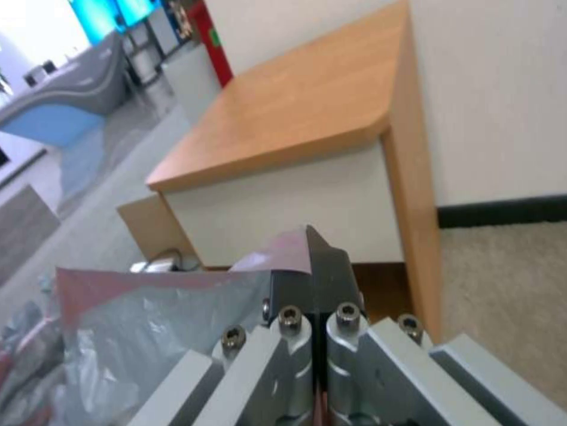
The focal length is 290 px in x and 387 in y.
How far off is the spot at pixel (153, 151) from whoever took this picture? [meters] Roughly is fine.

Roughly 2.28 m from the viewpoint.

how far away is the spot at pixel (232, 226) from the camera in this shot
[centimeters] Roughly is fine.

It's about 49 cm away.

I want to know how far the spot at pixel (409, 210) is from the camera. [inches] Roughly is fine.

Its depth is about 15 in.

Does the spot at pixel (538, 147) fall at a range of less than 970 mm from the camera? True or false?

True.

